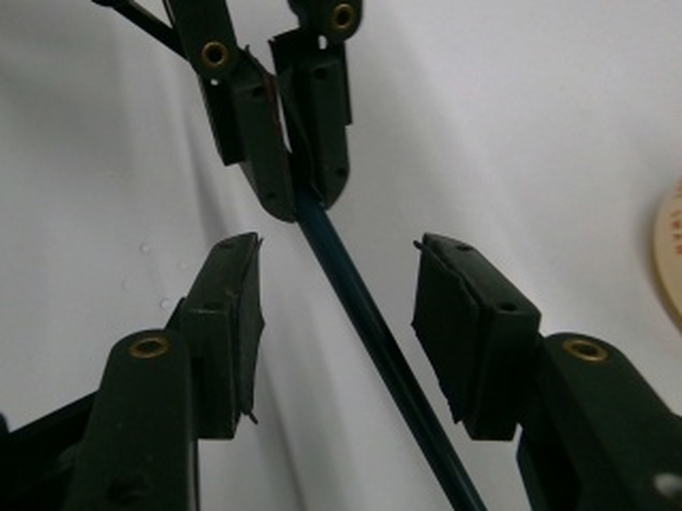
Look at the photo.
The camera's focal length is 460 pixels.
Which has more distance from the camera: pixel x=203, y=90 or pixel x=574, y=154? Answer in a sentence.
Pixel x=574, y=154 is the farther one.
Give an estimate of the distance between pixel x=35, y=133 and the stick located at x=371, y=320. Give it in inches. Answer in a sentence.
It comes to 6.2 inches.
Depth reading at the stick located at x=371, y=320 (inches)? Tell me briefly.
Depth: 3.5 inches.
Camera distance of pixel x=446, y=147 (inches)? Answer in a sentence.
That's 7.8 inches.
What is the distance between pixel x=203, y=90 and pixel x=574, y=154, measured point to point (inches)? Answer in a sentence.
I get 6.7 inches.
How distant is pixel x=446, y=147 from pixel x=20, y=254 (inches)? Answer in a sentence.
I get 6.6 inches.
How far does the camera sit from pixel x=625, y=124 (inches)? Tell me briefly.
Approximately 8.8 inches.
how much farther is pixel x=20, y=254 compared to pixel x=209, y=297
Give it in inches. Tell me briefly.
Close to 2.8 inches.
